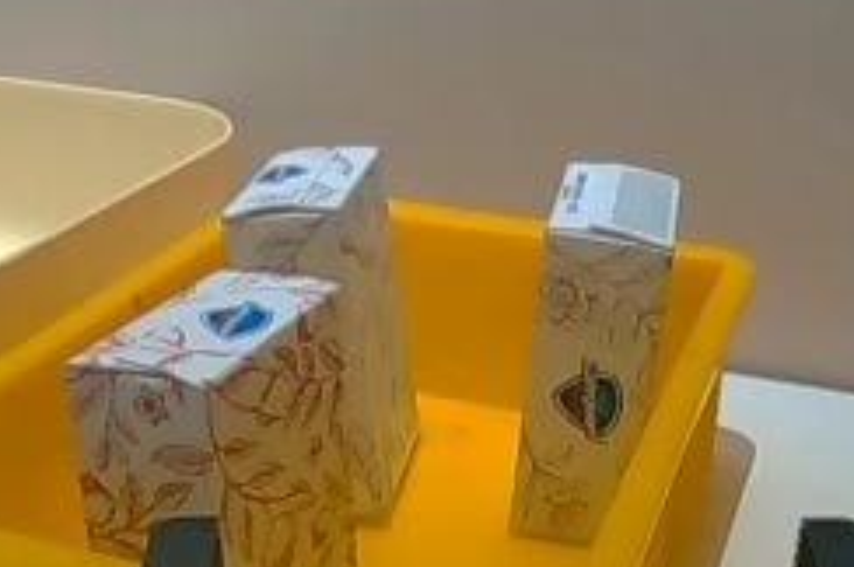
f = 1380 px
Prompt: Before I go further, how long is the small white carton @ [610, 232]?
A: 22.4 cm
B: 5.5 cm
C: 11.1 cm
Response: C: 11.1 cm

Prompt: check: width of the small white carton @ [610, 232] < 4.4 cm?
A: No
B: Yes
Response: B: Yes

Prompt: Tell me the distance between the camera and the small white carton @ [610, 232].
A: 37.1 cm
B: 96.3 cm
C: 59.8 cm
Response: A: 37.1 cm

